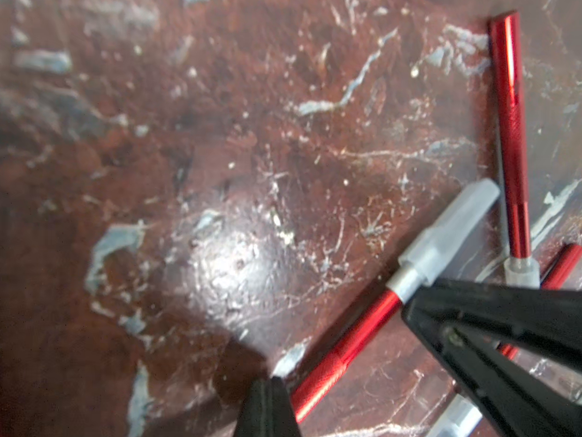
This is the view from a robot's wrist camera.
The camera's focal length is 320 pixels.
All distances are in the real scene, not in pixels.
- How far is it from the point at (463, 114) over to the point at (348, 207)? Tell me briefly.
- 2.1 in
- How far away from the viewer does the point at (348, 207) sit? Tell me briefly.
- Roughly 3.8 in.
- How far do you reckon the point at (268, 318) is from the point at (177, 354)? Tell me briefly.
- About 1.0 in, straight-line.
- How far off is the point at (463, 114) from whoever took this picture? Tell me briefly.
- The camera is 4.5 in from the point at (463, 114).
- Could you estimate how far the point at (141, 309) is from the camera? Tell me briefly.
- It's roughly 2.8 in from the lens.
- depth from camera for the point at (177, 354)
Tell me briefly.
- Around 3.1 in.
